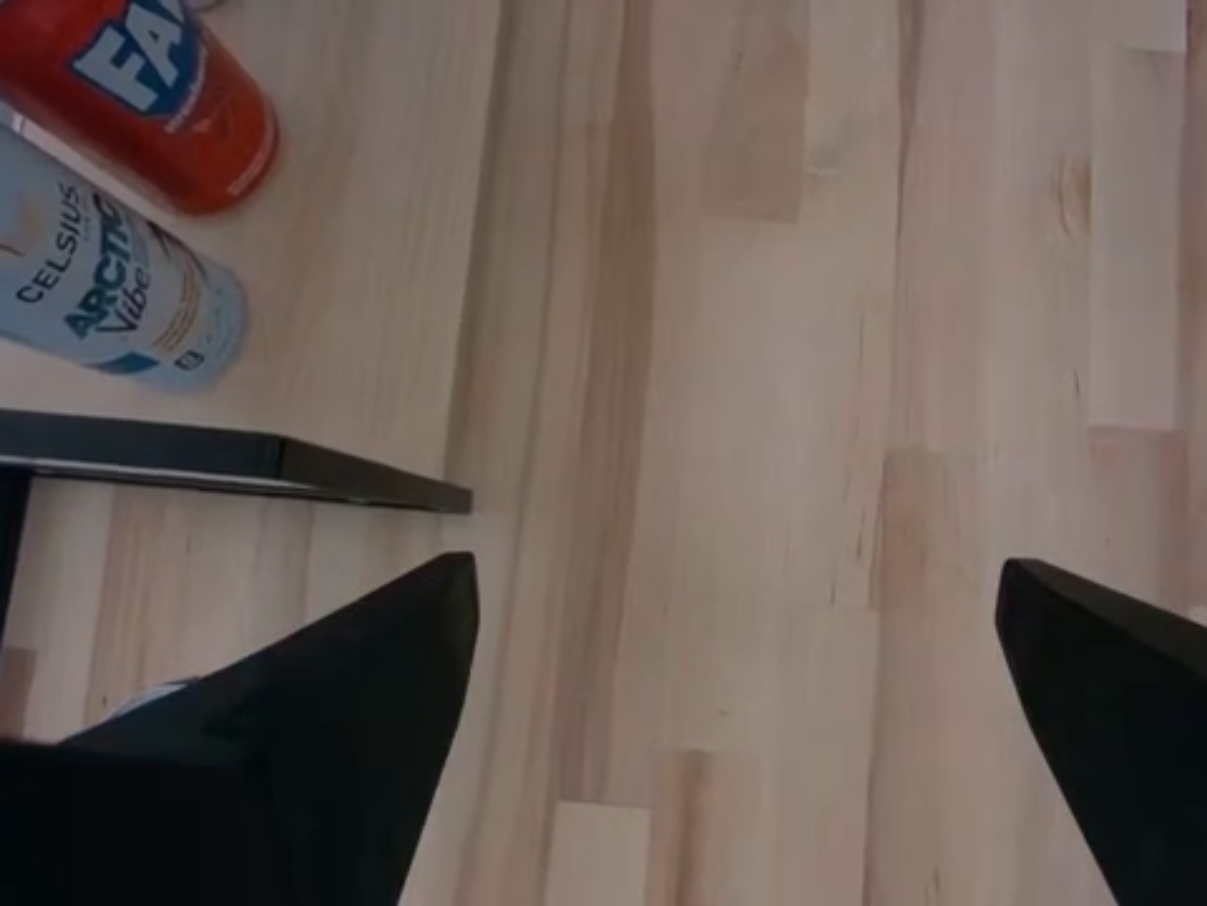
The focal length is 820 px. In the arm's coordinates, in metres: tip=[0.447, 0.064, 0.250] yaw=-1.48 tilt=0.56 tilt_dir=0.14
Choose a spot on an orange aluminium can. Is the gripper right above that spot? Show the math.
Orange aluminium can: pixel (114, 71)
Where the gripper would land: (728, 628)
Error right in the image ≈ -0.192 m
Error up in the image ≈ 0.167 m
Image right, in the arm's axes = (cos(yaw), sin(yaw)) = (cos(-1.48), sin(-1.48)) = (0.091, -0.996)
Image up, in the arm's axes = (-sin(yaw), cos(yaw)) = (0.996, 0.091)
Move = error right · image right + error up · image up = -0.192 · (0.091, -0.996) + 0.167 · (0.996, 0.091) = (0.149, 0.206) m
New position = tip + move = (0.447, 0.064) + (0.149, 0.206) = (0.596, 0.270) m
Distance to move = √(0.149² + 0.206²) = 0.254 m
Lined up (within 0.02 m)? 0.254 ≥ 0.02, so no
